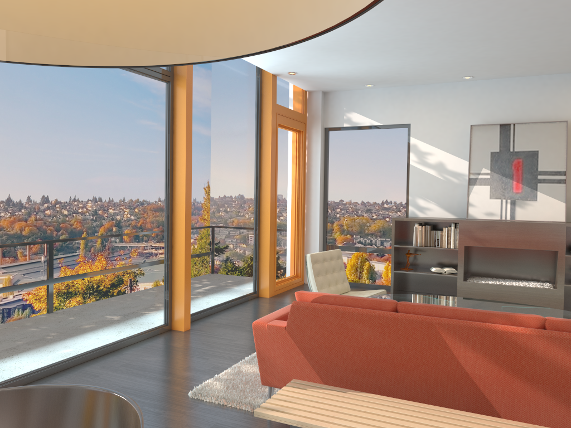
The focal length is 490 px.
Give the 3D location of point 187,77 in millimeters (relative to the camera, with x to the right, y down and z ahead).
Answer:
(-1026, -1377, 5156)

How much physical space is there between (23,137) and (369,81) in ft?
16.2

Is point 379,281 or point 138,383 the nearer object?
point 138,383

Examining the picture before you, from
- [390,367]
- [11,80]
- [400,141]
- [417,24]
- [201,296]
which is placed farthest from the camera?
[400,141]

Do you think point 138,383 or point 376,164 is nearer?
point 138,383

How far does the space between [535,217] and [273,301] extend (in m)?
3.64

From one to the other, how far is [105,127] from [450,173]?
195 inches

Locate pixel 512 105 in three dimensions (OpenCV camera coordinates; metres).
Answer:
(3.17, -1.46, 6.91)

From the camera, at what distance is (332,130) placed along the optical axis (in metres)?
8.11

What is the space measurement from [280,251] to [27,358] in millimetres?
4251

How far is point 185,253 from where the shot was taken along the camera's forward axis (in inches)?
205

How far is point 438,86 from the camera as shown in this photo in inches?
289

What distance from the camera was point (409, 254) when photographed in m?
7.12

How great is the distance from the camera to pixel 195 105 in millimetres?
5629

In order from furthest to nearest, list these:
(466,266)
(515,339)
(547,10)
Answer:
(466,266) → (547,10) → (515,339)

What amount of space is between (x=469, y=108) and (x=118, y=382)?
5.88 m

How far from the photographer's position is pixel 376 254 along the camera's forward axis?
7.86 meters

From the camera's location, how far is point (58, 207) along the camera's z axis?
13.1ft

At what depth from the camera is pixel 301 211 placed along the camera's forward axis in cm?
800

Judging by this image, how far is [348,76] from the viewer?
6.96m

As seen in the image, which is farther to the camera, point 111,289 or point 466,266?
point 466,266

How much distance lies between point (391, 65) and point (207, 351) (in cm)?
420

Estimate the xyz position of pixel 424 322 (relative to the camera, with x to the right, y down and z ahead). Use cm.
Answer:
(76, 62, 272)
